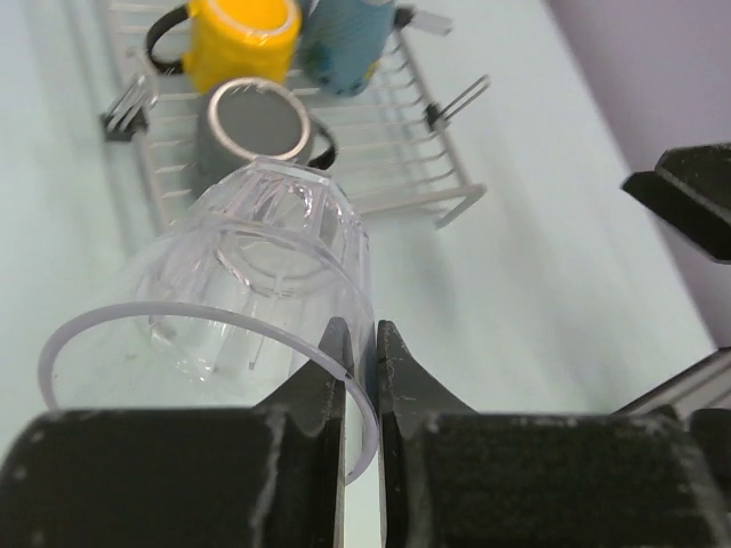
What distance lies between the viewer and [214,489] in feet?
0.131

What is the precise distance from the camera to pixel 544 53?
2.368 feet

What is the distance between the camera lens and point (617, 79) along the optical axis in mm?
746

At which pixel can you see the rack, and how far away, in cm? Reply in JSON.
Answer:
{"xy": [377, 148], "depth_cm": 52.0}

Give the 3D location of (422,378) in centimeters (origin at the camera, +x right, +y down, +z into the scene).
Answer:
(1.1, 2.1, 9.4)

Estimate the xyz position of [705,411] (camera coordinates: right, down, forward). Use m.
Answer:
(0.340, 0.136, 0.447)

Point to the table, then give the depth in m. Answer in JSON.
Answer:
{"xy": [525, 274], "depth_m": 0.553}

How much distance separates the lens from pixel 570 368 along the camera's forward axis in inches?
21.07

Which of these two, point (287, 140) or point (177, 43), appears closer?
point (287, 140)

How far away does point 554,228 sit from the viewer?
0.600 meters

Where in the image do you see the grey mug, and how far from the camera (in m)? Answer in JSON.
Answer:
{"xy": [252, 122], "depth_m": 0.313}

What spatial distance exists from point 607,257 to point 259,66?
52.1cm

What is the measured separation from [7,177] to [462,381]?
0.448 m

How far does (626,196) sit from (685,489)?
778mm

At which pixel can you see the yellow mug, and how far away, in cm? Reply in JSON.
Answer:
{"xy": [238, 46], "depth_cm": 34.1}

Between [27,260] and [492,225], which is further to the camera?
[492,225]

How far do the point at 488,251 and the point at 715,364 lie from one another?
16.22 inches

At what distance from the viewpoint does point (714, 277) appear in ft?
2.248

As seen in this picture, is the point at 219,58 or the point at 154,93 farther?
the point at 219,58

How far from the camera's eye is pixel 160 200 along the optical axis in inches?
13.22

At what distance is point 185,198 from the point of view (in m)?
0.408

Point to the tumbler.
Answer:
(268,246)
